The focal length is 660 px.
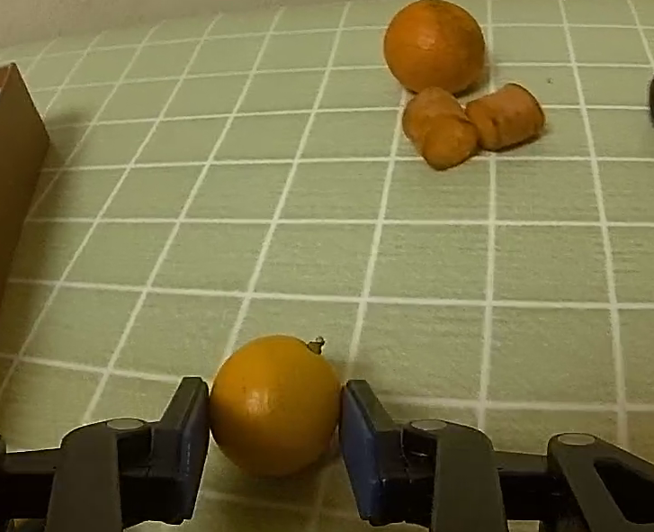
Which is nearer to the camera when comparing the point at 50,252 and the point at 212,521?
the point at 212,521

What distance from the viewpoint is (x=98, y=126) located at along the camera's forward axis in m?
0.31

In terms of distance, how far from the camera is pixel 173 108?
0.31 m

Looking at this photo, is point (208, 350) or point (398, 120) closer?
point (208, 350)

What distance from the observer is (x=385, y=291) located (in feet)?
0.68

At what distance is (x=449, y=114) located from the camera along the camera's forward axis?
0.23 meters

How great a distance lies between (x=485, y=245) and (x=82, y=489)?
16.2 cm

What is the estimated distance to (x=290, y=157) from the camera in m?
0.26

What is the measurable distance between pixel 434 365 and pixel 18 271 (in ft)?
0.54

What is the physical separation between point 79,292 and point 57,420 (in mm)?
55

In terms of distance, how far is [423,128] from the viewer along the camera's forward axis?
233 millimetres

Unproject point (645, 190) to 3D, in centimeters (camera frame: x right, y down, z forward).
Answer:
(11.2, -2.5, 21.6)

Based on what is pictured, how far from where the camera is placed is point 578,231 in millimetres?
209

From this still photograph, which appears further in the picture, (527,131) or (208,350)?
(527,131)

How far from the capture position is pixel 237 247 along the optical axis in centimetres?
23.2

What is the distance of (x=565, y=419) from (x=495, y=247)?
0.07 meters

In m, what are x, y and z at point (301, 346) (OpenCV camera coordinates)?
(-0.005, 0.017, 0.143)
